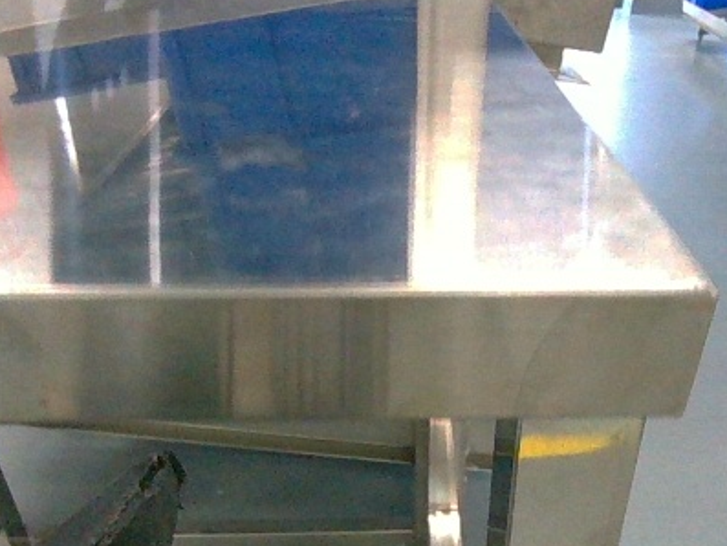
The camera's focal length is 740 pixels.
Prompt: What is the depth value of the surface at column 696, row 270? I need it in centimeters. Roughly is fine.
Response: 19 centimeters.

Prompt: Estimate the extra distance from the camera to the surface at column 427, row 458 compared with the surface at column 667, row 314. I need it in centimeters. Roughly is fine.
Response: 69 centimeters.

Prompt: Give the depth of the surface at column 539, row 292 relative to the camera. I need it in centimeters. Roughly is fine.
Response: 18 centimeters.

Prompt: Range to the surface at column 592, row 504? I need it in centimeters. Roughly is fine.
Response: 22 centimeters.

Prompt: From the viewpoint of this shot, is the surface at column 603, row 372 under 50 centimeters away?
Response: Yes.

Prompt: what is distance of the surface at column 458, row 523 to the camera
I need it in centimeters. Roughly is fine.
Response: 88 centimeters.

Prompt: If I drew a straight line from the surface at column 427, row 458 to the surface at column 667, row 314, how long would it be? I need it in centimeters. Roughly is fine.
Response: 72 centimeters.

